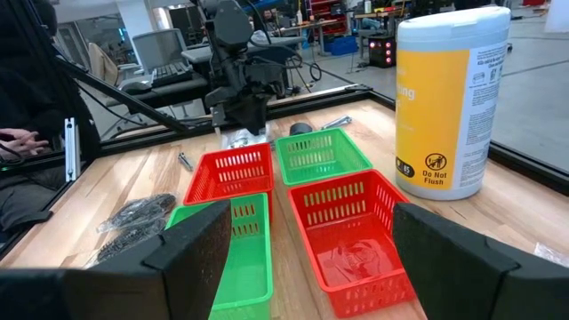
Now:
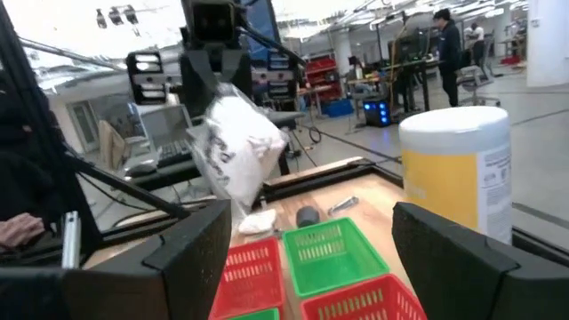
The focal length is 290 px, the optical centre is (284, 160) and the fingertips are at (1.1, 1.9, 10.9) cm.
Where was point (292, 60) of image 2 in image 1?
out of view
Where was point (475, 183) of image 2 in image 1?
[463, 82]
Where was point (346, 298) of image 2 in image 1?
[330, 187]
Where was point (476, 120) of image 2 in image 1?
[475, 15]
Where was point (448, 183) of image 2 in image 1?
[438, 82]
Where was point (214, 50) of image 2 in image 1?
out of view
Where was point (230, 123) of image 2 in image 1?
out of view
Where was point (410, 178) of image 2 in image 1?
[401, 78]
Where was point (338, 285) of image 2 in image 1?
[323, 177]
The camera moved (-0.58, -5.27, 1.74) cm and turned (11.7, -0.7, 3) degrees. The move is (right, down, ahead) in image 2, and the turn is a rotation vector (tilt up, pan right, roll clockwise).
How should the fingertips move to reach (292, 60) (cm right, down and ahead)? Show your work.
In image 1: out of view, so can't triangulate
Depth by eye ≈ 34.0 cm
Right of the camera = (x - centre x) · depth / focal length = (292 - 284) · 34.0 / 290 = 0.9 cm
Down from the camera = (y - centre y) · depth / focal length = (60 - 160) · 34.0 / 290 = -11.7 cm
Offset = (right, down, depth) - fingertips = (0.9, -11.7, 34.0) - (1.1, 1.9, 10.9) = (-0.2, -13.6, 23.1) cm
Between the fingers? no
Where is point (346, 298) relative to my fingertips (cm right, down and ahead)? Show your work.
In image 1: (330, 187)
Lens distortion: small
Corrected for the turn = (330, 187) rotated by (-11.7, 0.7, -3) degrees = (339, 246)
Parallax in y = 246 - 298 = -52 px
Pixels from centre = 246 - 160 = 86 px
Depth = (focal length · move down - pixels from centre · move ahead) / parallax = (290 · (-5.27) - 86 · 1.74) / (-52) = (-1528.3 - 149.64) / (-52) = -1677.94 / (-52) = 32.3 cm
Right of the camera = (x - centre x) · depth / focal length = (346 - 284) · 32.3 / 290 = 6.9 cm
Down from the camera = (y - centre y) · depth / focal length = (298 - 160) · 32.3 / 290 = 15.4 cm
Offset = (right, down, depth) - fingertips = (6.9, 15.4, 32.3) - (1.1, 1.9, 10.9) = (5.8, 13.5, 21.4) cm
Between the fingers? no
